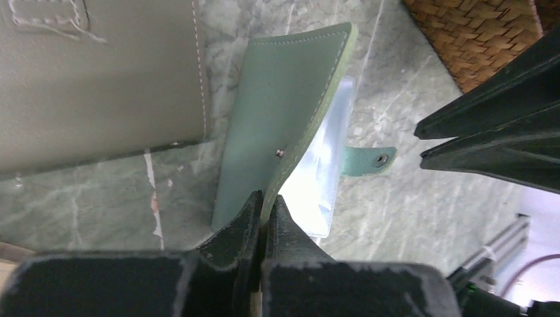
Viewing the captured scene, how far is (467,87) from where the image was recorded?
30.9 centimetres

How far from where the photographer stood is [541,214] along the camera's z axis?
556 millimetres

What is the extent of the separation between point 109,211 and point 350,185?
0.17m

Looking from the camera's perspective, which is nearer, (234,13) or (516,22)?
(234,13)

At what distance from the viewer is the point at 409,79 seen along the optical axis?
0.27m

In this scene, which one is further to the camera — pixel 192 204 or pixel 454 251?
pixel 454 251

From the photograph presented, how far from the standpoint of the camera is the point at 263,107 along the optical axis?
144mm

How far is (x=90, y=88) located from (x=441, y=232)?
373mm

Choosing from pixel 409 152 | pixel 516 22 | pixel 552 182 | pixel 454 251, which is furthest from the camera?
pixel 454 251

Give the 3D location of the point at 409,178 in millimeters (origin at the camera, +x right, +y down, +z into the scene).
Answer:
(126, 19, 291)

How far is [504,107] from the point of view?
0.14 m

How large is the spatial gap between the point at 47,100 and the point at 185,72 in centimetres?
5.0

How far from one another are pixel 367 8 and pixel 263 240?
0.641 ft

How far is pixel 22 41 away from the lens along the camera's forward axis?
0.314 feet

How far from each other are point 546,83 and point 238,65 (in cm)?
14.3

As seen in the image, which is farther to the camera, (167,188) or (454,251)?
(454,251)

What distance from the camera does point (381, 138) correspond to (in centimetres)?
25.4

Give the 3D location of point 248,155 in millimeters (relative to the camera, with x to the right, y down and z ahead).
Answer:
(-15, -1, 147)

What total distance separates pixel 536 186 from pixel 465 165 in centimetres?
3.4

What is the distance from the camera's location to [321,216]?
0.597 ft

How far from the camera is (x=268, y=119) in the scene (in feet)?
0.46

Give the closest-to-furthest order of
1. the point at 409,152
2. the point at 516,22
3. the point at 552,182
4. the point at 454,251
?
the point at 552,182, the point at 516,22, the point at 409,152, the point at 454,251

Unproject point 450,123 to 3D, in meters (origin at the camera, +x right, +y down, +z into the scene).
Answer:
(0.089, -0.018, 0.157)
